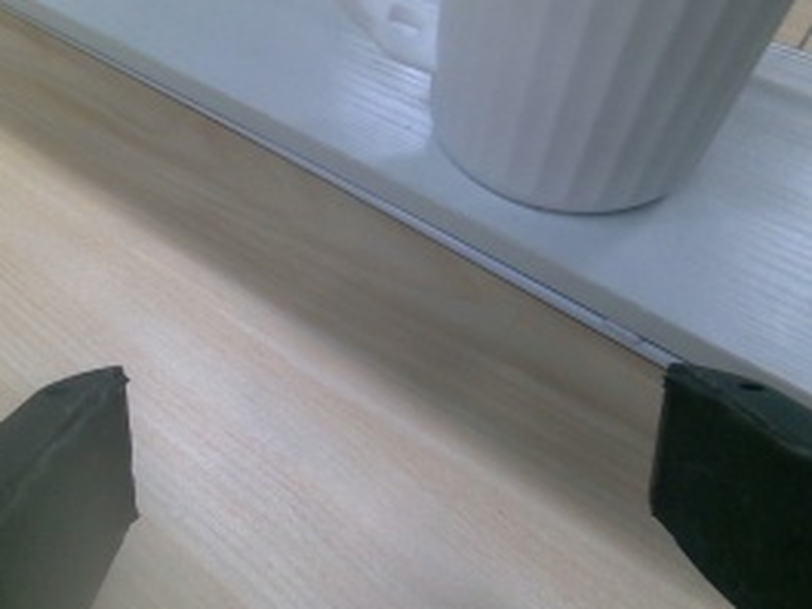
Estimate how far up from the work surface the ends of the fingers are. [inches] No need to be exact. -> The fingertips are 2 inches off the work surface.
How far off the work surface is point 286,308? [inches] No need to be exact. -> Relative to the work surface, the height of point 286,308 is 0 inches.
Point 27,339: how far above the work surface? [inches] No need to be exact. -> Relative to the work surface, the height of point 27,339 is 0 inches.
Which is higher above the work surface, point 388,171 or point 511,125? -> Of point 388,171 and point 511,125, point 511,125 is higher.
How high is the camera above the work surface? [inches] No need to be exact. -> The camera is 6 inches above the work surface.
